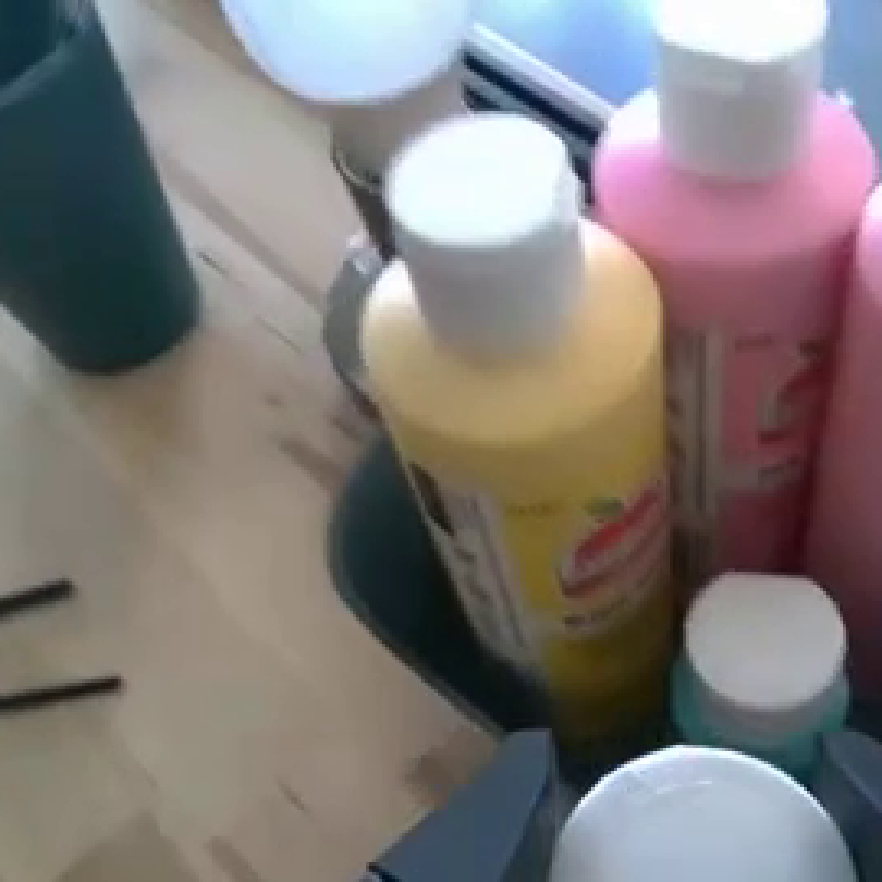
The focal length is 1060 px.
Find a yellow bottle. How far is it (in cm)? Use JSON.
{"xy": [507, 328], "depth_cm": 15.6}
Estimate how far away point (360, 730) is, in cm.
28.7
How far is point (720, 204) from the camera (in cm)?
17.6
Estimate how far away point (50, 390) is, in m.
0.352
